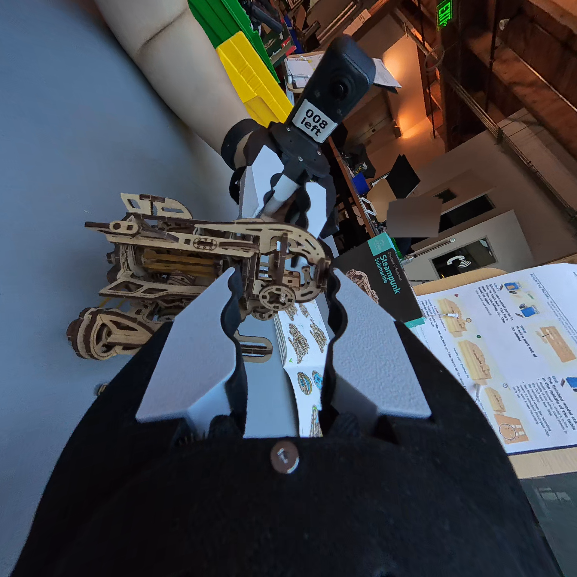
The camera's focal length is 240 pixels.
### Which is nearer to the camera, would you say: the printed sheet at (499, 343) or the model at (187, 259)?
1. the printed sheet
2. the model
2. the model

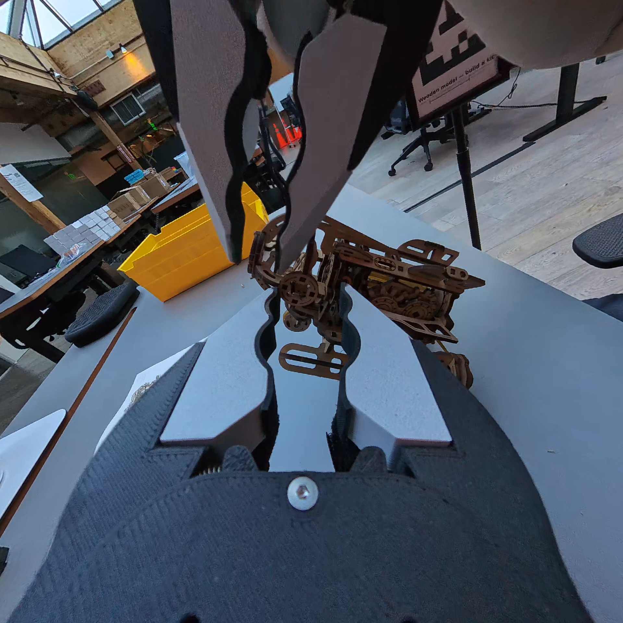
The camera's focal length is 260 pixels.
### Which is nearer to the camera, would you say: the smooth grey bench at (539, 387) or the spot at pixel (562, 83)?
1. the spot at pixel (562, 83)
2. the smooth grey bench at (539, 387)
2. the smooth grey bench at (539, 387)

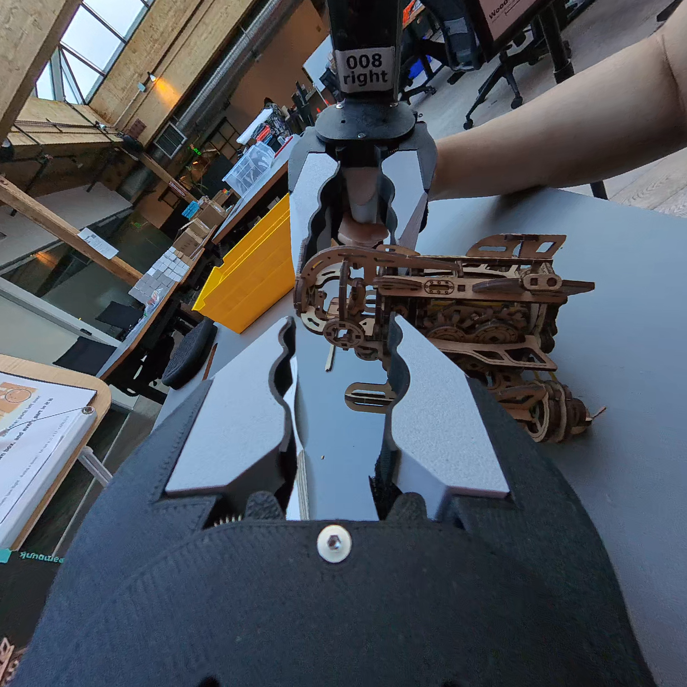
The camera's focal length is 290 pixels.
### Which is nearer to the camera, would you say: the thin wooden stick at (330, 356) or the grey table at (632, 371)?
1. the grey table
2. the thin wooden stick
1. the grey table

